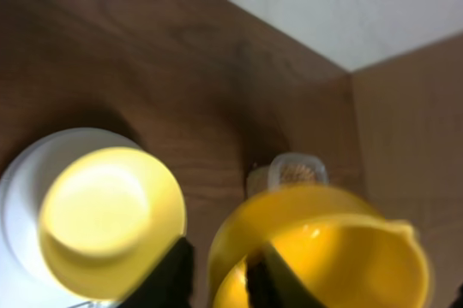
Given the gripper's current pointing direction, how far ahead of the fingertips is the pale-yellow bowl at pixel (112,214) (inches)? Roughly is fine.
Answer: About 5 in
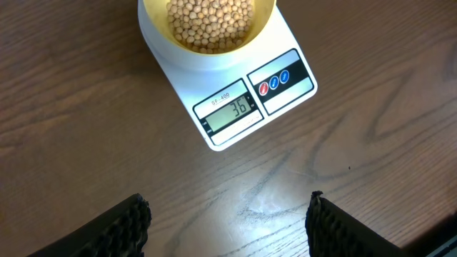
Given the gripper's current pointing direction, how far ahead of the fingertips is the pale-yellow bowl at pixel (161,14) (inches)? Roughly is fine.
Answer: About 7 in
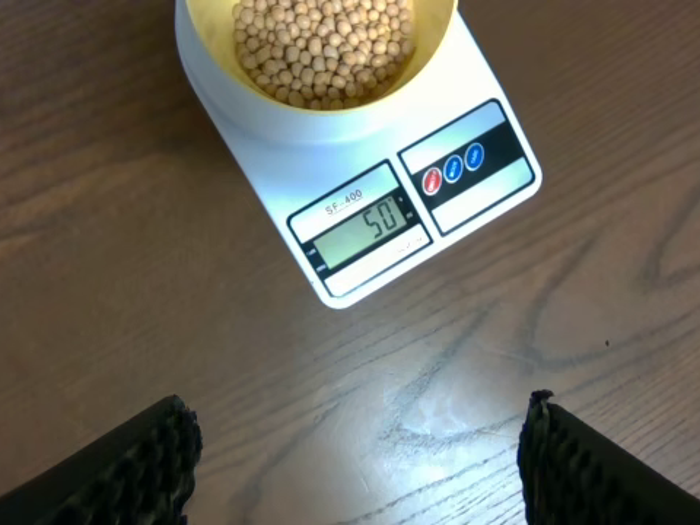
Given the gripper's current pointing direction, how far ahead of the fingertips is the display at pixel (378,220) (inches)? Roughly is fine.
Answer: About 7 in
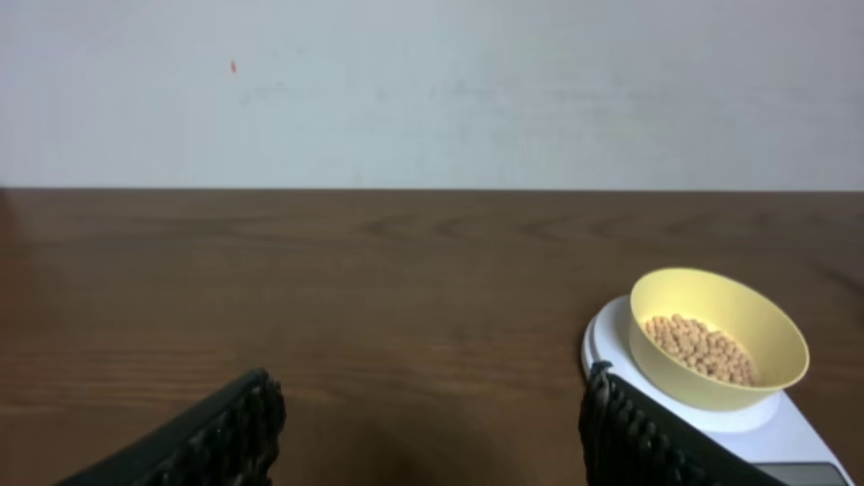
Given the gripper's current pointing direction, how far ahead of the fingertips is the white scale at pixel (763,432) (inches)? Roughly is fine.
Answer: About 6 in
